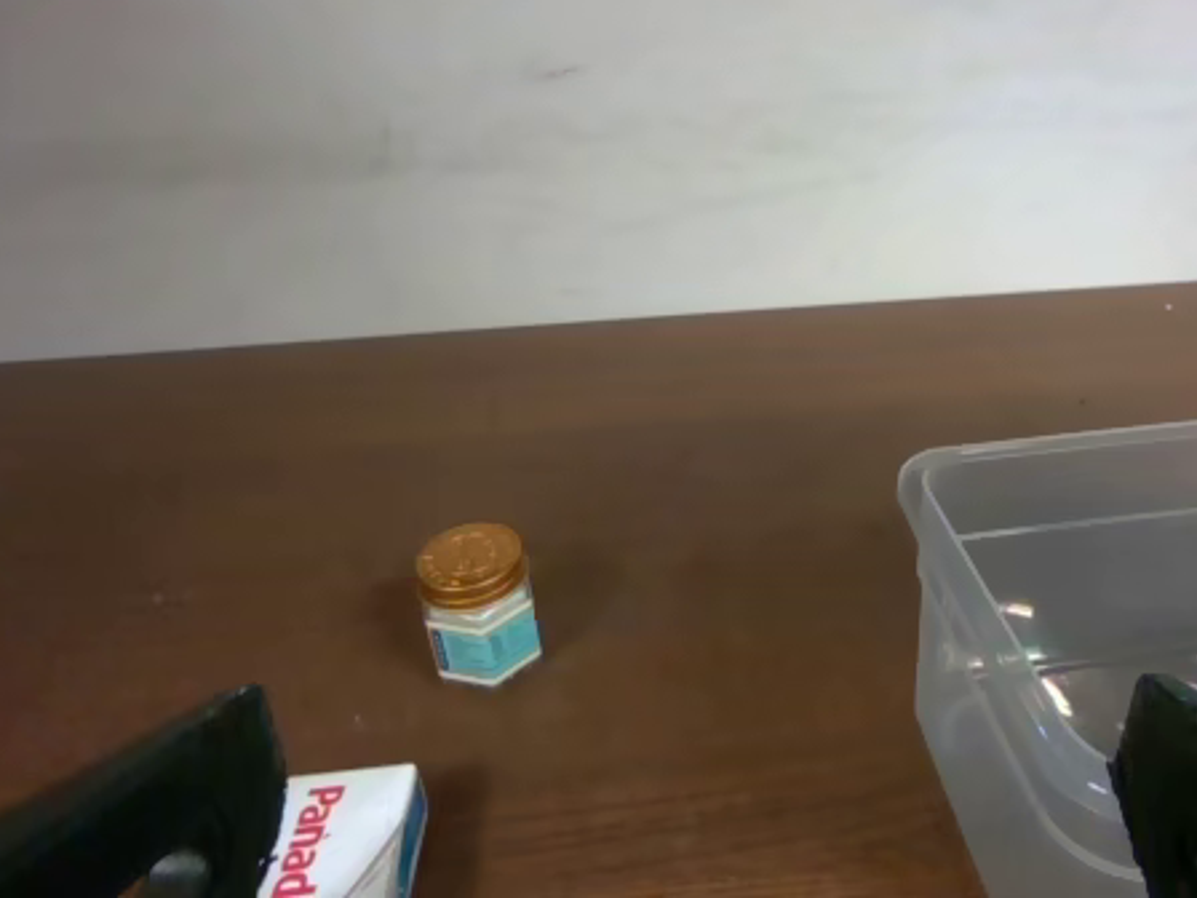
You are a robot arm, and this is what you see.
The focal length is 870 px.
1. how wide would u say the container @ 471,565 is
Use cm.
3.6 cm.
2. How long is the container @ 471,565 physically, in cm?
6.0 cm.
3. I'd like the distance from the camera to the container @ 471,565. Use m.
0.308 m.
